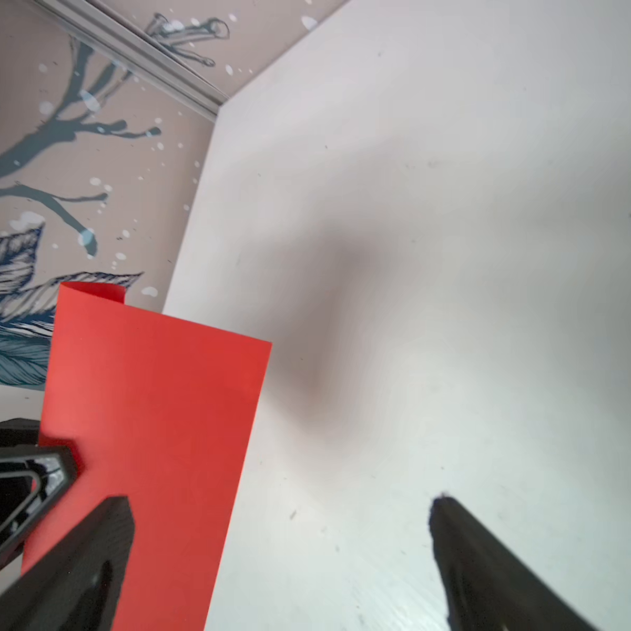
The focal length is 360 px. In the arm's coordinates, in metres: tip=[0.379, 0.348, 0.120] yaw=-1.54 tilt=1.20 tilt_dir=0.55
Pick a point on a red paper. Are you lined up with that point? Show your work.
Red paper: at (153, 382)
Where the gripper would land if lowered vertically: (477, 515)
Error right in the picture ≈ -0.068 m
Error up in the picture ≈ 0.046 m
Picture right, in the arm's axes = (cos(yaw), sin(yaw)) = (cos(-1.54), sin(-1.54)) = (0.031, -1.000)
Picture up, in the arm's axes = (-sin(yaw), cos(yaw)) = (1.000, 0.031)
Move = error right × picture right + error up × picture up = -0.068 × (0.031, -1.000) + 0.046 × (1.000, 0.031) = (0.044, 0.069) m
Target = tip + move = (0.379, 0.348) + (0.044, 0.069) = (0.423, 0.417) m
Distance to move = √(0.044² + 0.069²) = 0.082 m
Lined up (within 0.02 m)? 0.082 ≥ 0.02, so no
